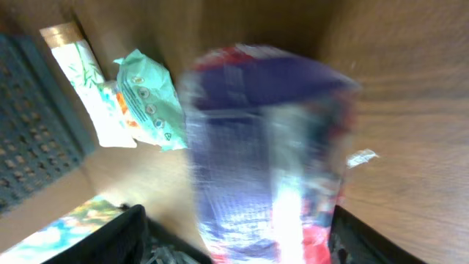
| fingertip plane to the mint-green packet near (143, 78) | 16.6 cm |
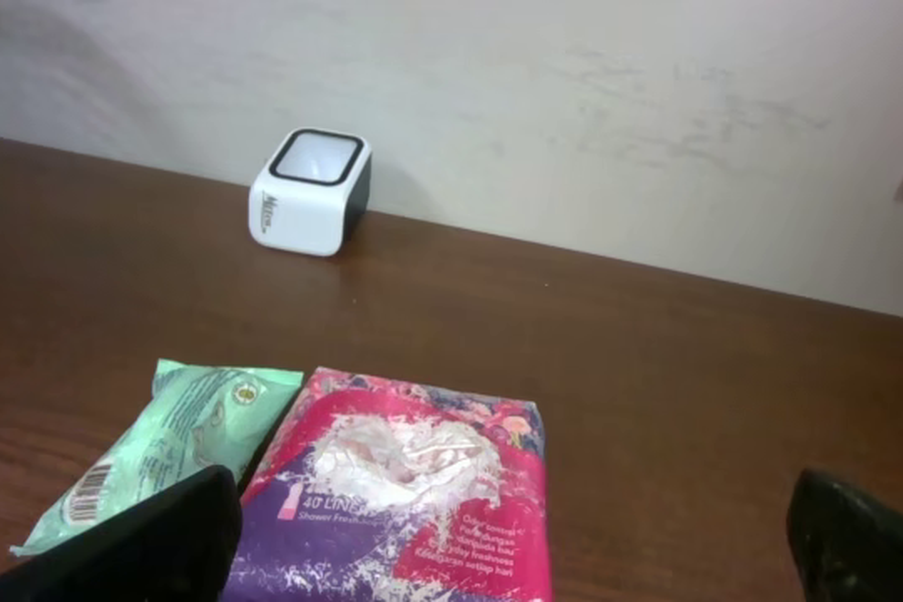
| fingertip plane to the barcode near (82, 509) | 9.7 cm |
